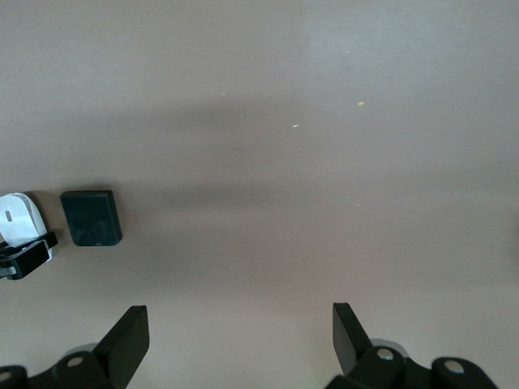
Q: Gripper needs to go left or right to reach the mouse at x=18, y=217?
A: left
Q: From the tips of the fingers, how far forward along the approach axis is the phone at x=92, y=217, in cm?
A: 28.9 centimeters
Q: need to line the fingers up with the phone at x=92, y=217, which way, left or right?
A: left
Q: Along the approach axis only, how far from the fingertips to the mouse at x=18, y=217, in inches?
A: 11.1 inches
